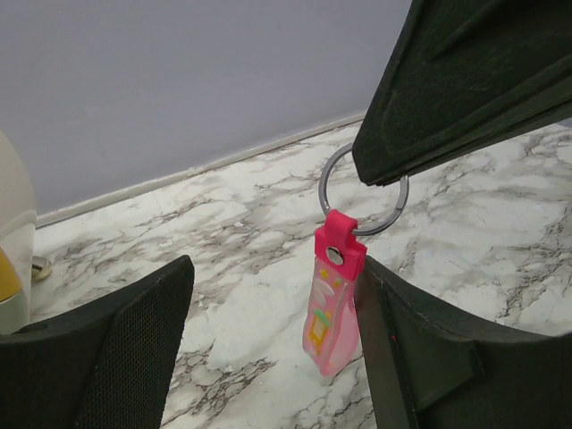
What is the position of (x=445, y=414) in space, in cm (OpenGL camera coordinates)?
(3.1, -3.8, -6.8)

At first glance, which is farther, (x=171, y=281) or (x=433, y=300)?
(x=171, y=281)

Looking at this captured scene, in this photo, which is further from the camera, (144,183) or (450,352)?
(144,183)

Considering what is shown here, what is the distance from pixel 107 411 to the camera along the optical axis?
0.077 metres

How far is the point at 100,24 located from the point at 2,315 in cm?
34.4

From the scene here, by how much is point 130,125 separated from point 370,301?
46.9 centimetres

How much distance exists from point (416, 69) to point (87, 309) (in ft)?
0.343

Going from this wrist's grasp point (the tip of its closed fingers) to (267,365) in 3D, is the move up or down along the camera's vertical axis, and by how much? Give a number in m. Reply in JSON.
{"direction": "down", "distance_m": 0.097}

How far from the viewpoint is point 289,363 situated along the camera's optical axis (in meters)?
0.276

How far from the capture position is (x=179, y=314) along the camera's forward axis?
12.7 centimetres

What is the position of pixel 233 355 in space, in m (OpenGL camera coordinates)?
(-0.045, -0.111, -0.286)

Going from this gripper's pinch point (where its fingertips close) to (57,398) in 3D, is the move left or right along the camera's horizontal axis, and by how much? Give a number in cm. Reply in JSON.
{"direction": "left", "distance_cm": 3.3}

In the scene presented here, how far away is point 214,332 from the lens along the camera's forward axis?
30.5 cm

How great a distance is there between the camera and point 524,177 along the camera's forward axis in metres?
0.439

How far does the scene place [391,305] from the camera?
9.5 cm

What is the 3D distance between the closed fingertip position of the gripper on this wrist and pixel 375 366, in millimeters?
59

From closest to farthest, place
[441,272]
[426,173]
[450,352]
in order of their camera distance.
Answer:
[450,352]
[441,272]
[426,173]

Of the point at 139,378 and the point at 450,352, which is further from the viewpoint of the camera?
the point at 139,378

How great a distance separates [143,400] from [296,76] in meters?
0.548

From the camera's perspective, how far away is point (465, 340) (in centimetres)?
5.8

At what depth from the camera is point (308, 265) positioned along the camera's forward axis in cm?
35.6

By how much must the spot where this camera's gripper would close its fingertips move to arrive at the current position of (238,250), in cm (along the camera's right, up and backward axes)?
(-4.9, -1.6, -23.6)

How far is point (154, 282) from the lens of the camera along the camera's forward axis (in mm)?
107

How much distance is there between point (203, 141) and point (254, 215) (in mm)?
188

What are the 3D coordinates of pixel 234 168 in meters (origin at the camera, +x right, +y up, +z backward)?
(-0.082, 0.077, -0.528)

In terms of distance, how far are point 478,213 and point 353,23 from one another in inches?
14.53

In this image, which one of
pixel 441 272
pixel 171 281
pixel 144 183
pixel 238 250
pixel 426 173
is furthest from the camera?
pixel 144 183
